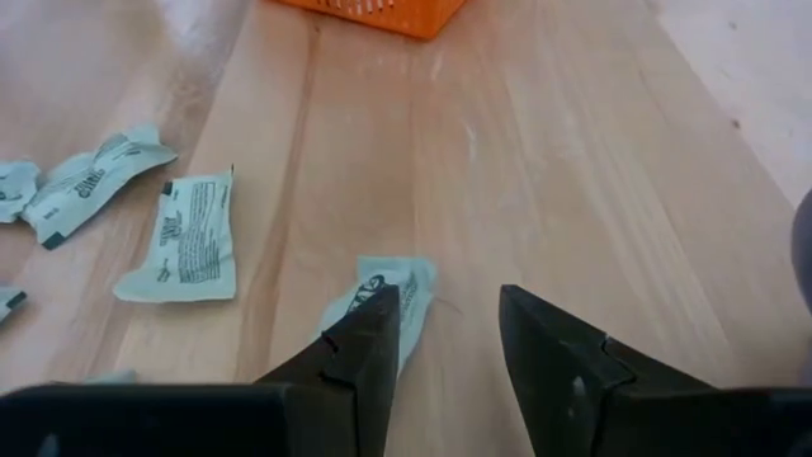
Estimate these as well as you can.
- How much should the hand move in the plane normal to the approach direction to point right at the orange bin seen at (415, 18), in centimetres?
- 0.7 centimetres left, 8.4 centimetres up
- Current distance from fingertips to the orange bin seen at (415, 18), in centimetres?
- 16.0 centimetres
